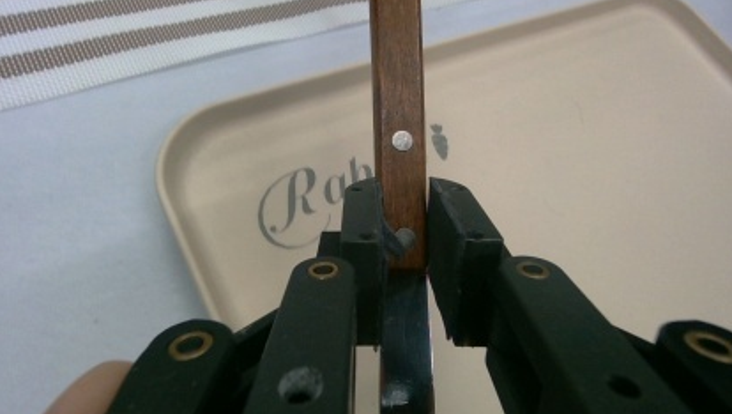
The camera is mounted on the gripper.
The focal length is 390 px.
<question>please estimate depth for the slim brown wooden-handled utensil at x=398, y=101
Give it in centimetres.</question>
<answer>The camera is 9.7 cm from the slim brown wooden-handled utensil at x=398, y=101.</answer>
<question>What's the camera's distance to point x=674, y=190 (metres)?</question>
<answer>Its depth is about 0.221 m.</answer>
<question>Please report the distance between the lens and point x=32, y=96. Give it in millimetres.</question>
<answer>The camera is 154 mm from point x=32, y=96.</answer>
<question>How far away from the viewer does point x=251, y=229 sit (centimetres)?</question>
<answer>Its depth is about 15.1 cm.</answer>
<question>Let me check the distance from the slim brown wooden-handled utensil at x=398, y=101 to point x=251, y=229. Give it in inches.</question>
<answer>Around 3.3 in, point to point.</answer>
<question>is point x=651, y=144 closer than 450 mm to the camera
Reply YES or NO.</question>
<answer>YES.</answer>
